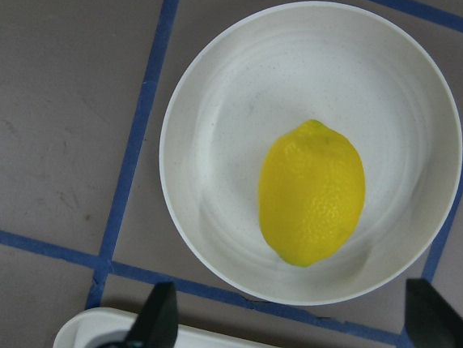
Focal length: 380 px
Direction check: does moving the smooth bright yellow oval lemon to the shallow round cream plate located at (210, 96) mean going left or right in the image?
Left

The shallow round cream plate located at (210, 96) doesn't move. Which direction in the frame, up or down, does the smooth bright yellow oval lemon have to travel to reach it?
Up

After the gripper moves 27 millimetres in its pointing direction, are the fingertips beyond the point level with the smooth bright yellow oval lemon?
No

